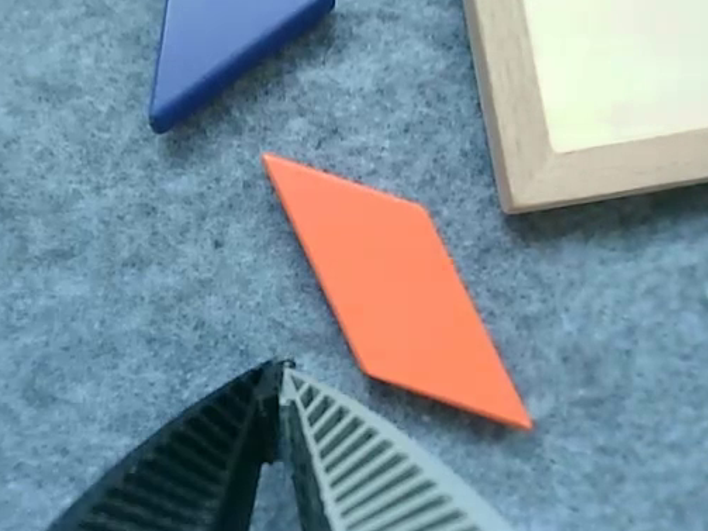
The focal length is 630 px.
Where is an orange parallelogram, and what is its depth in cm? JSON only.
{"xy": [382, 264], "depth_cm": 12.3}
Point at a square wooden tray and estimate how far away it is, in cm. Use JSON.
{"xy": [622, 55], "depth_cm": 12.9}
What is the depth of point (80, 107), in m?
0.136
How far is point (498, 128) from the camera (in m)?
0.124
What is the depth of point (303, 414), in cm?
10.6
